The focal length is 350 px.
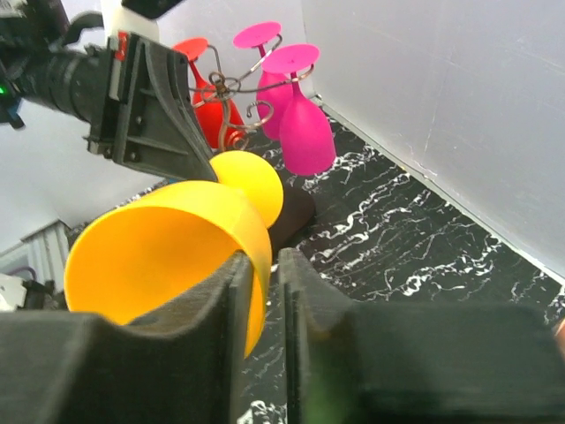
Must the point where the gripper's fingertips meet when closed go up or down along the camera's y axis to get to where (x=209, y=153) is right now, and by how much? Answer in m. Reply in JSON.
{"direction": "up", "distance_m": 0.068}

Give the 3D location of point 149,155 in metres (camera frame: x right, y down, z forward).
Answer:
(-0.111, -0.050, 0.287)

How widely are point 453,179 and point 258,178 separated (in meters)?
0.53

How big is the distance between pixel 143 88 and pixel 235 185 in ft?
0.34

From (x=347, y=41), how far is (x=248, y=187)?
606 mm

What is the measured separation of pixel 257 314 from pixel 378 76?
2.262ft

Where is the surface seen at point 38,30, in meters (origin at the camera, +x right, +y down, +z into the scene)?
(-0.187, -0.141, 0.263)

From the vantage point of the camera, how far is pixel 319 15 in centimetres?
78.1

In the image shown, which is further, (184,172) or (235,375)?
(184,172)

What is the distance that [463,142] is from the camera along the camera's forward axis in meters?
0.61

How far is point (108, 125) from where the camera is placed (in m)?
0.27

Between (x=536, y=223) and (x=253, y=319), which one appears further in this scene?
(x=536, y=223)

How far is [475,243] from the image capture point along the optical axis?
2.015 ft

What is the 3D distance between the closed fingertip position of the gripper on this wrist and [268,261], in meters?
0.02

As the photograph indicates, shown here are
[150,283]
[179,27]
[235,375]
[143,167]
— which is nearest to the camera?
[235,375]

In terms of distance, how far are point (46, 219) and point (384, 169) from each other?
795mm

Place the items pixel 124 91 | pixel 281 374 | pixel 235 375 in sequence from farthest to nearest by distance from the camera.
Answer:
1. pixel 281 374
2. pixel 124 91
3. pixel 235 375

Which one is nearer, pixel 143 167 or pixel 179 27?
pixel 143 167

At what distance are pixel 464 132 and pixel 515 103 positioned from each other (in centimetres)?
10.4

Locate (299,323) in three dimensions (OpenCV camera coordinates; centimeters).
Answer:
(0.3, 2.0, 6.6)

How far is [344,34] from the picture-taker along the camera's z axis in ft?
2.44

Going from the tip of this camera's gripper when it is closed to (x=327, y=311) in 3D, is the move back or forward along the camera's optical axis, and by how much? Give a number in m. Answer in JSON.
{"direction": "back", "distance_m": 0.073}

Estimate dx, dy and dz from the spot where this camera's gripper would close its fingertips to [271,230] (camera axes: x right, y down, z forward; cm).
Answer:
(-1.5, 1.4, 53.6)

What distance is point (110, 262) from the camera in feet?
0.53

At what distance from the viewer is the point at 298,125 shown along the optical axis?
487 mm

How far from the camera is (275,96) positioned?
517mm

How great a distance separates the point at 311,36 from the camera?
850 millimetres
